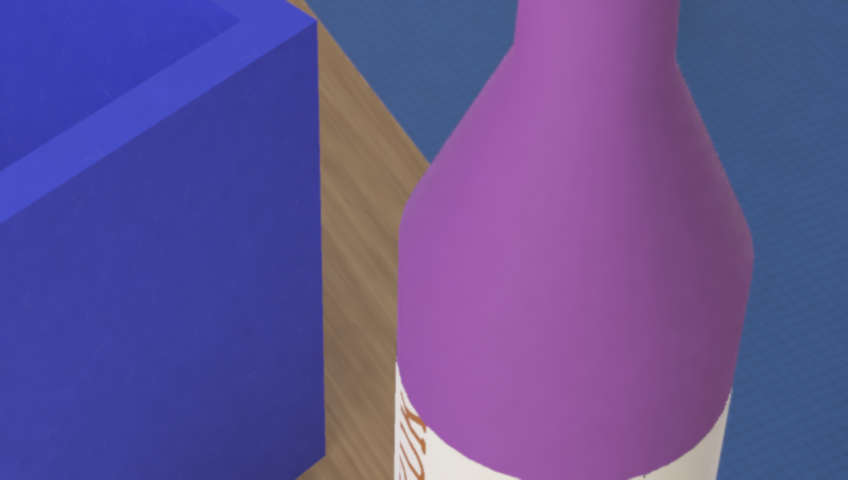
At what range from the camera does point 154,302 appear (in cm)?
55.4

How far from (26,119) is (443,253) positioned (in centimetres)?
24.6

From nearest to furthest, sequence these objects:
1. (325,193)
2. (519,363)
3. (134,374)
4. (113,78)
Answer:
(519,363), (134,374), (113,78), (325,193)

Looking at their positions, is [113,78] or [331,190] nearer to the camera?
[113,78]

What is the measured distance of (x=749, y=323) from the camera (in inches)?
67.28

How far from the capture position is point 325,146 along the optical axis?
2.502ft

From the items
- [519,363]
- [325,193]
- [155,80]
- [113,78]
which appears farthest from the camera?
[325,193]

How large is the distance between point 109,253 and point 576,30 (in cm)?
16.4

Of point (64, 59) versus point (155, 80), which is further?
point (64, 59)

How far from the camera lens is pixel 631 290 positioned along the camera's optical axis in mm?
437

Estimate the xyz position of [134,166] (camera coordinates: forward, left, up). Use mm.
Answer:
(519, 68, 17)

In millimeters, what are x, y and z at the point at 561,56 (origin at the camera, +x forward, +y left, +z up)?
(415, -26, 35)

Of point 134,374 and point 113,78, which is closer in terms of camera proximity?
point 134,374

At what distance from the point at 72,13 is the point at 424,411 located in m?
0.188

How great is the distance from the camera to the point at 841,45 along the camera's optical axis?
1.949 m

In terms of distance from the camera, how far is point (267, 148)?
1.828ft

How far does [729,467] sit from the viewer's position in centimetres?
160.7

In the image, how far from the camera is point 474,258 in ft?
1.452

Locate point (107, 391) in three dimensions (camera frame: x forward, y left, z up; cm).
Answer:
(55.9, 8.1, -3.9)

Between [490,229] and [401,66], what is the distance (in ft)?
4.877

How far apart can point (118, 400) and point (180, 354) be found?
0.071 ft

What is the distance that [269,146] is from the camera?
55.7 cm

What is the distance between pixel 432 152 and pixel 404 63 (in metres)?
0.117
